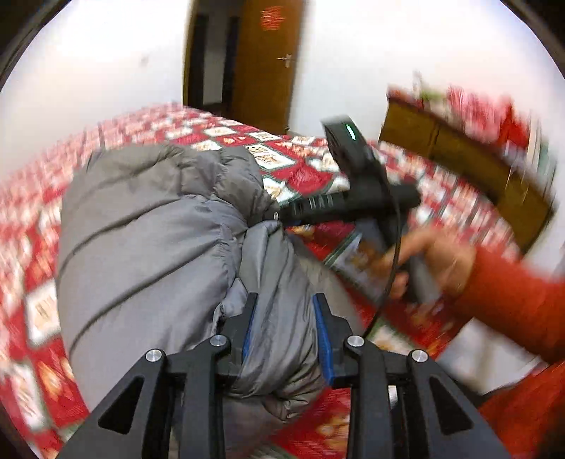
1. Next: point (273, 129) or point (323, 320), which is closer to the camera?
point (323, 320)
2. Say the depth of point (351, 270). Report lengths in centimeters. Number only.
24.1
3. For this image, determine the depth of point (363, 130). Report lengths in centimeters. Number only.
142.6
